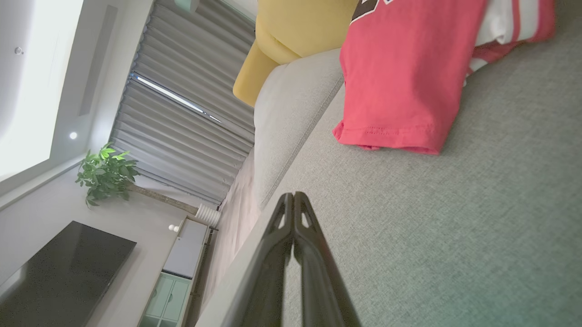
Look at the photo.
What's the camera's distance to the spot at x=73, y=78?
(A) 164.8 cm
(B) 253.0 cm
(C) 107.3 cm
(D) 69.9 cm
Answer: B
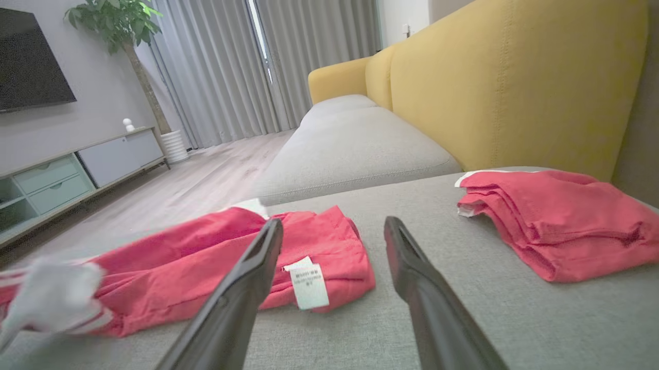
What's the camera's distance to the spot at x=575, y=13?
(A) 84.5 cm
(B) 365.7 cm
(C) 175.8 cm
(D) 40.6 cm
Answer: D
